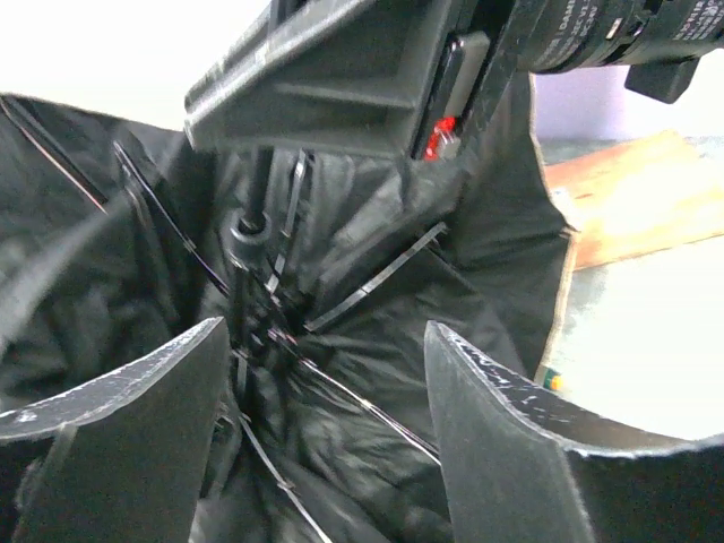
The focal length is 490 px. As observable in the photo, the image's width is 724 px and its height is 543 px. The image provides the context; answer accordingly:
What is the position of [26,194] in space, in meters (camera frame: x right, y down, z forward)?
(-0.248, -0.057, 0.350)

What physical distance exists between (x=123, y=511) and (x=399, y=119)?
14.8 cm

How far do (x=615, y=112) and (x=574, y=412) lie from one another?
82.6cm

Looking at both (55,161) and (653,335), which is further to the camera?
(653,335)

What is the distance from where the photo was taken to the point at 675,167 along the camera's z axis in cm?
69.8

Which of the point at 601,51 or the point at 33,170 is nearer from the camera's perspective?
the point at 601,51

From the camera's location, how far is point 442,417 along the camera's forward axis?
0.119 meters

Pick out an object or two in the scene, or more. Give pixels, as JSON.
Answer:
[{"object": "ribs", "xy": [365, 289]}]

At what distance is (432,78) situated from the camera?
16.1 centimetres

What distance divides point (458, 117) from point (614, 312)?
1.648 feet

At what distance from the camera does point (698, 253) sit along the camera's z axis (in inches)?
23.51

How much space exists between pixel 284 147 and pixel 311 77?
0.028 meters

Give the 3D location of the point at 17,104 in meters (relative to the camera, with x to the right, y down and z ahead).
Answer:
(-0.258, -0.125, 0.353)

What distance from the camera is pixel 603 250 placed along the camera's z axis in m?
0.651

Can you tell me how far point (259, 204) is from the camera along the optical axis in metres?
0.209

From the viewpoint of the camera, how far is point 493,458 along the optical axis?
3.12 inches

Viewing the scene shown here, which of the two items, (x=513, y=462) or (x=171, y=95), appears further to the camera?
(x=171, y=95)

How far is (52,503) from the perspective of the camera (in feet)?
0.194
